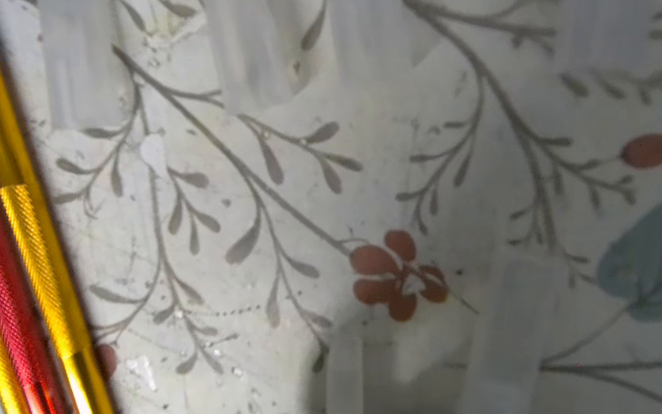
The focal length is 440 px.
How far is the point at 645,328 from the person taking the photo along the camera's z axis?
0.261 ft

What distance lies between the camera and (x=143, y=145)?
97 mm

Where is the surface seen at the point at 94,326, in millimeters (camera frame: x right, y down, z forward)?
(-59, 28, 114)

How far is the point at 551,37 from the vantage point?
7.2 cm

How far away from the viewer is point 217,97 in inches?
3.54

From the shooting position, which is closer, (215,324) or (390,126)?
(390,126)

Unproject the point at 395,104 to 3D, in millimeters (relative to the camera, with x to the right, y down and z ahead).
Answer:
(12, -18, 81)

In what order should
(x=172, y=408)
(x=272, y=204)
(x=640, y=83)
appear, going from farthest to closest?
(x=172, y=408) > (x=272, y=204) > (x=640, y=83)

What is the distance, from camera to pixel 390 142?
83mm

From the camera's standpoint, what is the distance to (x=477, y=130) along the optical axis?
0.078 metres

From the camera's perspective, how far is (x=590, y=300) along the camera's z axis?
0.081 metres

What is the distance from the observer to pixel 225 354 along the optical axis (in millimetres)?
106

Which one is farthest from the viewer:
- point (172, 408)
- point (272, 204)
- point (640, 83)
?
point (172, 408)

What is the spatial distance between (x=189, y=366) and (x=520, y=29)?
0.326 feet

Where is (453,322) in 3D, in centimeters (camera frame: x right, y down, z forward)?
(2.5, 2.2, 8.9)

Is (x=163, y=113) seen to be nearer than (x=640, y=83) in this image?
No

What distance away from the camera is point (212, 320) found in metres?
0.104

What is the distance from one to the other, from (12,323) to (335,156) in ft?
0.302

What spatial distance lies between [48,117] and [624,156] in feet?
0.388

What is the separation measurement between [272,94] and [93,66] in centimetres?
4.0

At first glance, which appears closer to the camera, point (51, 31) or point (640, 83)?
point (640, 83)
